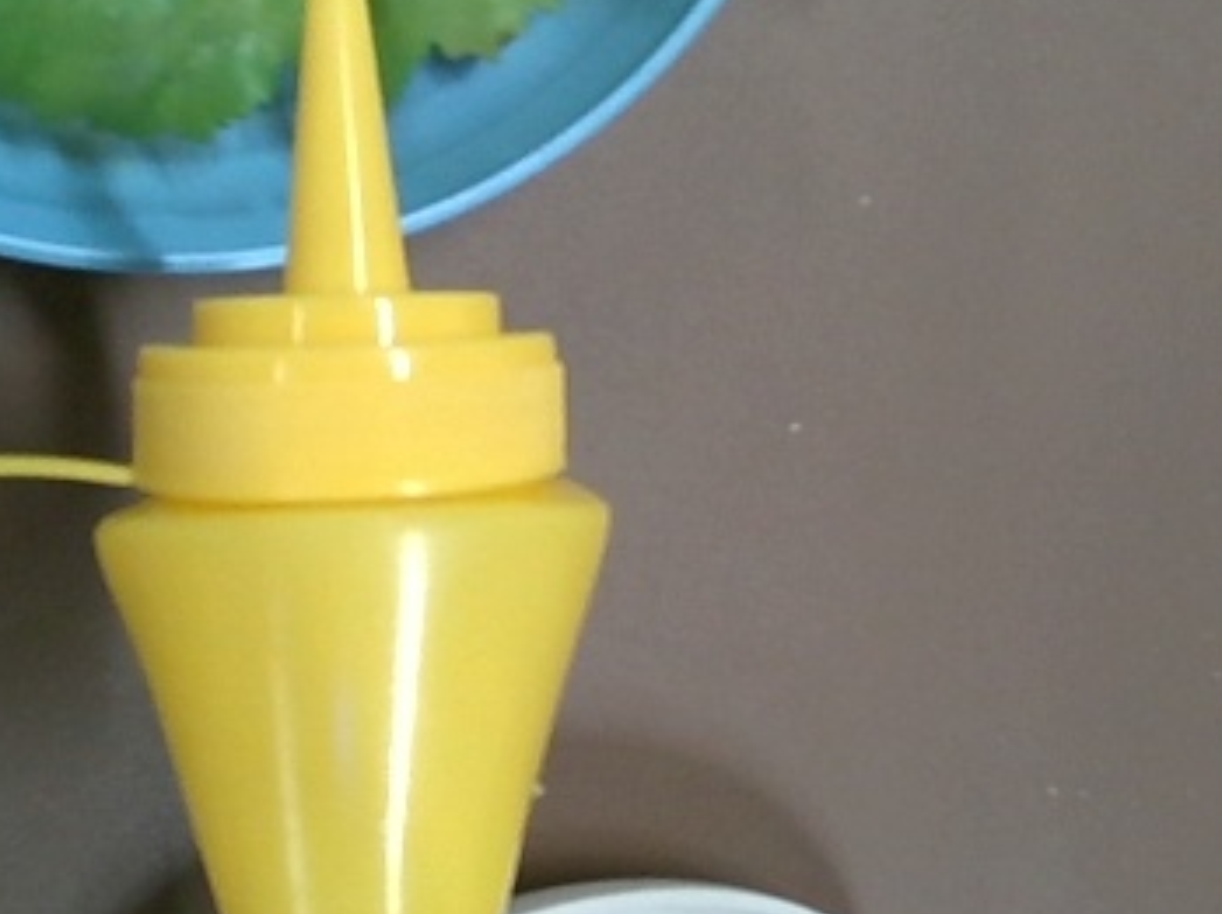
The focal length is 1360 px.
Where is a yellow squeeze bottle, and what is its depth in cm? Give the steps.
Position in the image: (351, 569)
Edge pixels: (116, 597), (557, 697)
Apparent size = √((557 - 116)² + (697 - 597)²) = 452 px
Real size ≈ 3.9 cm
Distance = focal length · real size / apparent size = 1360 · 3.9 / 452 = 11.7 cm
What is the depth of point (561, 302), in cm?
23.4
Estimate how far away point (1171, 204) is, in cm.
28.1
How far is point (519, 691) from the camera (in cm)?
11.6
